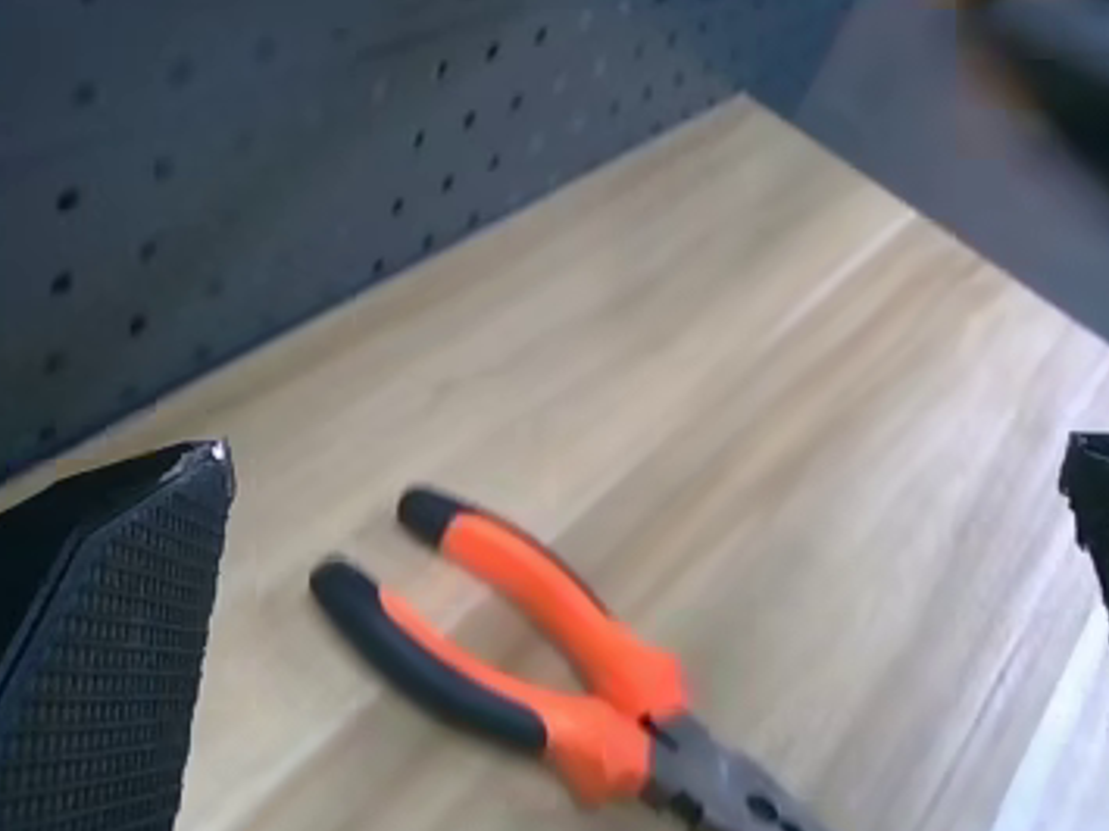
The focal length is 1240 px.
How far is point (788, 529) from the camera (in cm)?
37.9
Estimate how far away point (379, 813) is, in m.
0.27
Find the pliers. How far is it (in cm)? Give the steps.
Location: (623, 741)
Edges: (578, 799), (683, 675)
Span in the image = sqrt((683 - 578)**2 + (799 - 675)**2) = 162 px
Actual span ~ 4.1 cm
Depth = focal length * actual span / span in the image = 1240 * 4.1 / 162 = 31.4 cm
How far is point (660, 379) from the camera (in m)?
0.41
